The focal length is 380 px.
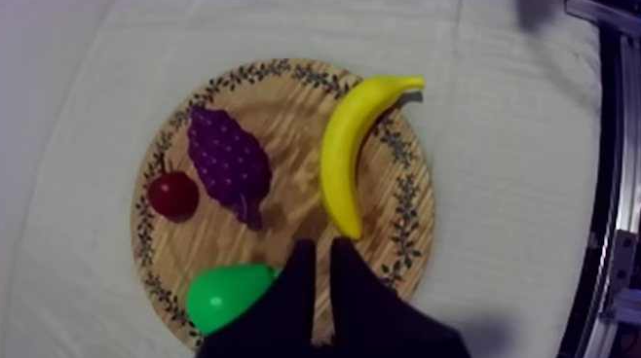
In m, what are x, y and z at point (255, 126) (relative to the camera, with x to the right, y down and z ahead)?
(-0.070, -0.057, 0.404)

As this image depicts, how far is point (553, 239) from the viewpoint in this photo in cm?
29.3

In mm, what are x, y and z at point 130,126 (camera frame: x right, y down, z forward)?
(-257, -71, 460)

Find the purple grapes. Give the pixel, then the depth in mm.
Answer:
[230,161], 339 mm

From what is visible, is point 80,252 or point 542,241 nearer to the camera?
point 542,241

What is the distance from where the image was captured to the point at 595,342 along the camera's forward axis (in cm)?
25.8

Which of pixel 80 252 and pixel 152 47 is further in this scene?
pixel 152 47

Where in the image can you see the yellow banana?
(346, 152)

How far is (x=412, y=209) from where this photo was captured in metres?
0.333

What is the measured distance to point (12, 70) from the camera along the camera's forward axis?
41.3 cm

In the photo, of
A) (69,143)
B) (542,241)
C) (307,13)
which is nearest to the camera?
(542,241)

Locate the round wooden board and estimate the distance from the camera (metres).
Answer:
[409, 230], 0.330 metres

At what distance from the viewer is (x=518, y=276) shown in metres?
0.295

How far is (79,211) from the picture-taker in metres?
0.451

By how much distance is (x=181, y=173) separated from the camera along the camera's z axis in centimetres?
37.8

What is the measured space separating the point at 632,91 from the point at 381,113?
0.952ft

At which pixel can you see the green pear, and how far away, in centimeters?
(230, 294), 30.8 centimeters

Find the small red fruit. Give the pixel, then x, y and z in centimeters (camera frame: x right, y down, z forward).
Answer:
(172, 194), at (-15.1, 1.5, 36.6)

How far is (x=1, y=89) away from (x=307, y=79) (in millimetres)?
466

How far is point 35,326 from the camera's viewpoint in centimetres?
42.9

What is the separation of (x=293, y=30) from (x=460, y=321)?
36.5 centimetres

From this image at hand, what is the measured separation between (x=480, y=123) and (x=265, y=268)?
0.248 meters
